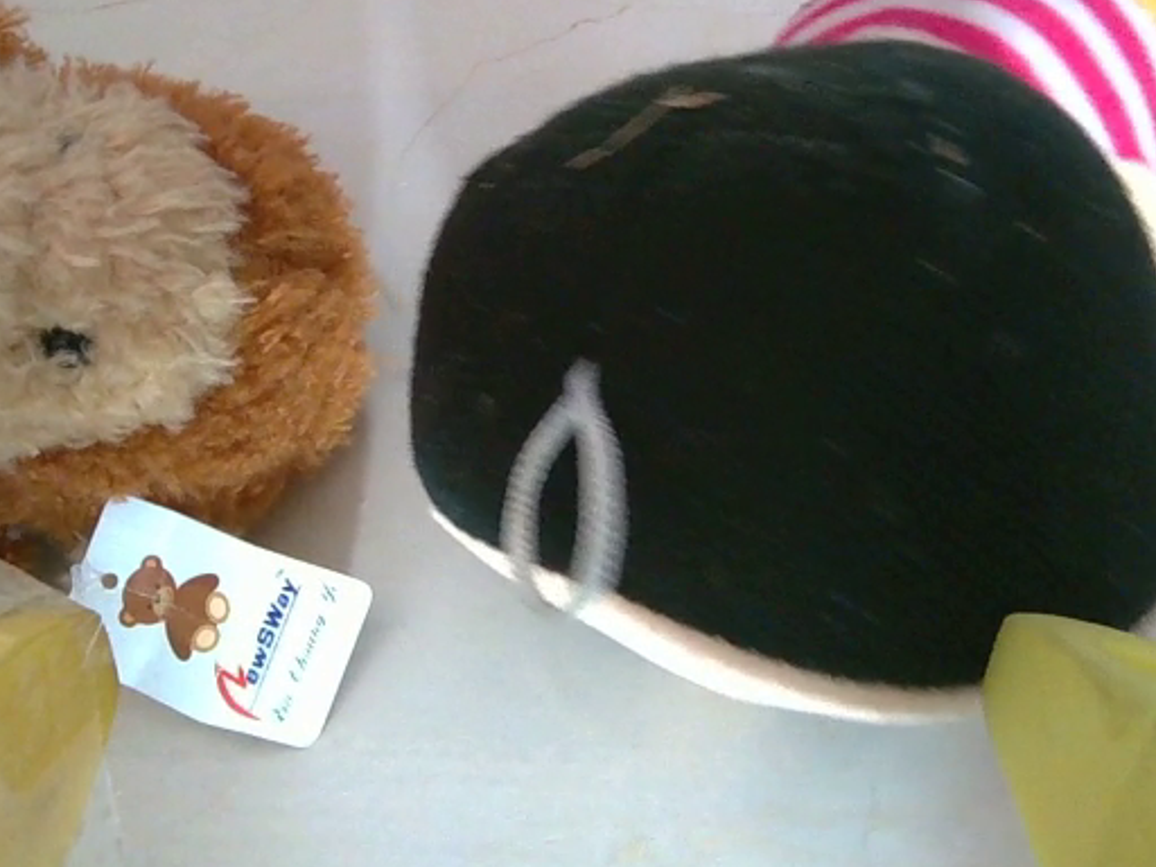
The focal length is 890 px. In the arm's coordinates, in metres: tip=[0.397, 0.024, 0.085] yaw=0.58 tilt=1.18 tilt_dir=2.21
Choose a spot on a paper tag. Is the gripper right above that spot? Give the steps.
Paper tag: at (229, 649)
Spot straight below the gripper: (615, 817)
Offset right in the picture: about -0.070 m
Offset up in the picture: about 0.028 m
Picture right, in the arm's axes = (cos(yaw), sin(yaw)) = (cos(0.58), sin(0.58)) = (0.836, 0.548)
Picture up, in the arm's axes = (-sin(yaw), cos(yaw)) = (-0.548, 0.836)
Move = offset right * picture right + offset up * picture up = -0.070 * (0.836, 0.548) + 0.028 * (-0.548, 0.836) = (-0.074, -0.015) m
Target = tip + move = (0.397, 0.024) + (-0.074, -0.015) = (0.323, 0.009) m
Distance to move = sqrt((-0.074)^2 + (-0.015)^2) = 0.076 m
Lined up (within 0.02 m)? 0.076 >= 0.02, so no
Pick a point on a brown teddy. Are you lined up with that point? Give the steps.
Brown teddy: at (48, 346)
Spot straight below the gripper: (615, 817)
Offset right in the picture: about -0.090 m
Offset up in the picture: about 0.064 m
Picture right, in the arm's axes = (cos(yaw), sin(yaw)) = (cos(0.58), sin(0.58)) = (0.836, 0.548)
Picture up, in the arm's axes = (-sin(yaw), cos(yaw)) = (-0.548, 0.836)
Move = offset right * picture right + offset up * picture up = -0.090 * (0.836, 0.548) + 0.064 * (-0.548, 0.836) = (-0.110, 0.004) m
Target = tip + move = (0.397, 0.024) + (-0.110, 0.004) = (0.287, 0.028) m
Distance to move = sqrt((-0.110)^2 + 0.004^2) = 0.110 m
Lined up (within 0.02 m)? 0.110 >= 0.02, so no
